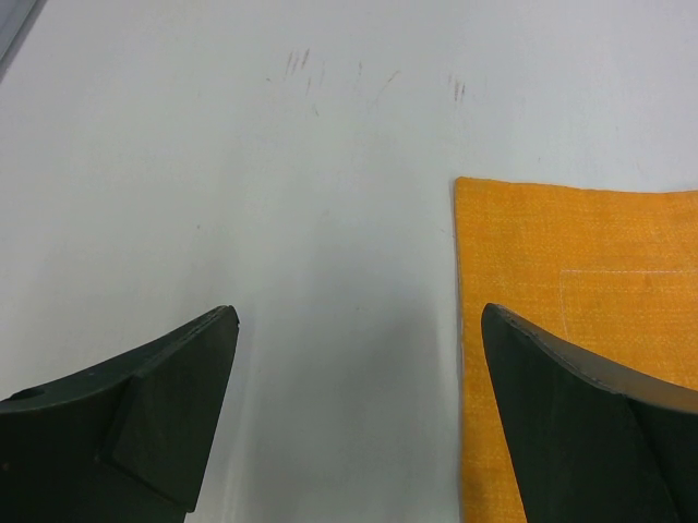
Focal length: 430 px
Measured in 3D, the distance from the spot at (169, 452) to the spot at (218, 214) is 13 centimetres.
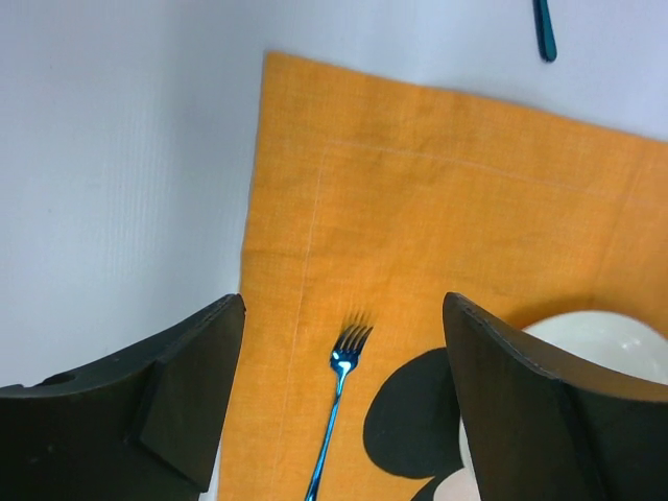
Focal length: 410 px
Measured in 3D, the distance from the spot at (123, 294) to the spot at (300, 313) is 12 centimetres.
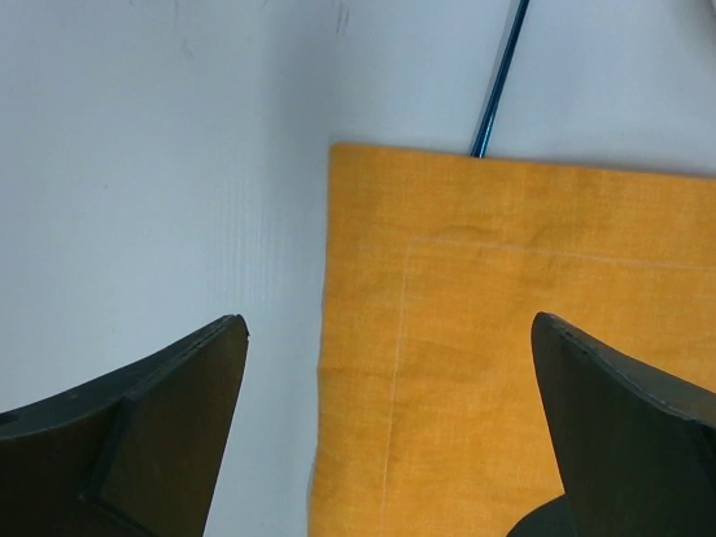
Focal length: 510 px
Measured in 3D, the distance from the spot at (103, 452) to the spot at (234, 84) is 22 centimetres.
